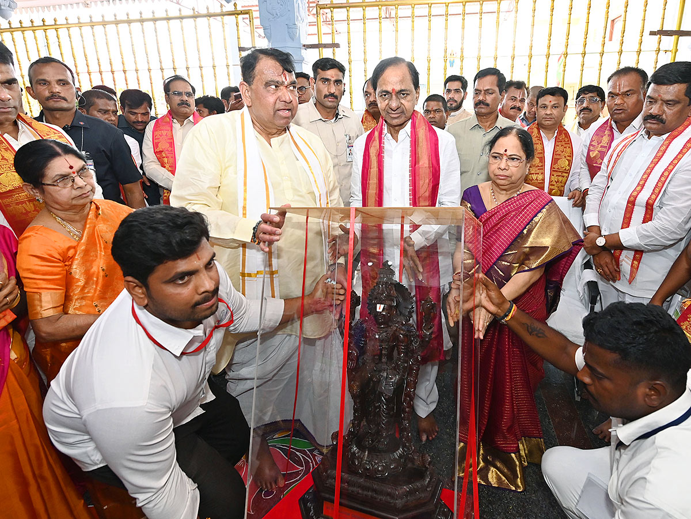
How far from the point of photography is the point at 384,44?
1659 cm

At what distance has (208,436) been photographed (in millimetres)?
1992

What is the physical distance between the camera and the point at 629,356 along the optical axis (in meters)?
1.31

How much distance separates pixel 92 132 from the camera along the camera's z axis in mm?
3002

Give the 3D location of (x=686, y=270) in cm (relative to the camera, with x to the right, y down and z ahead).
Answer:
(173, 5, 216)

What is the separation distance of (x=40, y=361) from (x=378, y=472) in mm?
1536

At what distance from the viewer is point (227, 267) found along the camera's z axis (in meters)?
2.17

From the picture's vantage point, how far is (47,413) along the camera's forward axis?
62.7 inches

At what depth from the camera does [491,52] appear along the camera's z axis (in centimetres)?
1252

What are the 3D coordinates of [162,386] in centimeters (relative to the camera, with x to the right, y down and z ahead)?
(-62, 43, 144)

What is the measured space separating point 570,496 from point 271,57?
239 centimetres

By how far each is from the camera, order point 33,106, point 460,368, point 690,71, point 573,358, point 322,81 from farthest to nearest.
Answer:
point 33,106, point 322,81, point 690,71, point 573,358, point 460,368

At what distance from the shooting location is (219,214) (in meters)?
2.00

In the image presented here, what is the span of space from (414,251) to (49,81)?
3.00m

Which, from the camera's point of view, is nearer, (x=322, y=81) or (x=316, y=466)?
(x=316, y=466)

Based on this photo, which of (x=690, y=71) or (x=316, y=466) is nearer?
(x=316, y=466)

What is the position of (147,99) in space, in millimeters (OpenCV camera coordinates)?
(-2177, -1754, 4688)

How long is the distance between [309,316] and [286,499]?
70 cm

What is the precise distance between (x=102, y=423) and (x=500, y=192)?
1.95 m

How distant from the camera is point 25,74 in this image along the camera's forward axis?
8102 millimetres

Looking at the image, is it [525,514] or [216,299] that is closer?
[216,299]

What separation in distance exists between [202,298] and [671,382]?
149 cm

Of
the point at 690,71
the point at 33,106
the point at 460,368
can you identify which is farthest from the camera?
the point at 33,106
